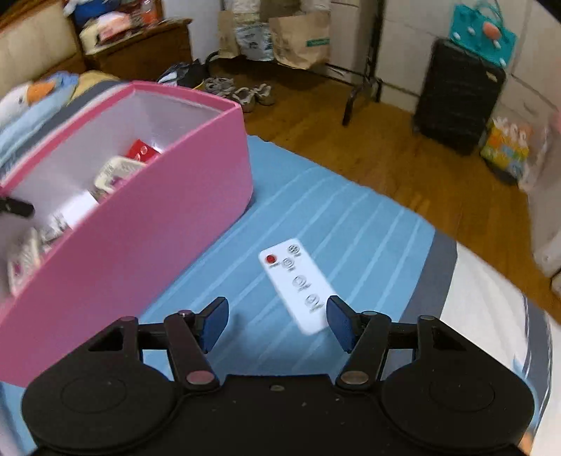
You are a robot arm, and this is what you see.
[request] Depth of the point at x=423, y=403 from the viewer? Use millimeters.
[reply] 43
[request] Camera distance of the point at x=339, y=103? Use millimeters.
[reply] 1207
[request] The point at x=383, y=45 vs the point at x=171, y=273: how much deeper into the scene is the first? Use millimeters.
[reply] 765
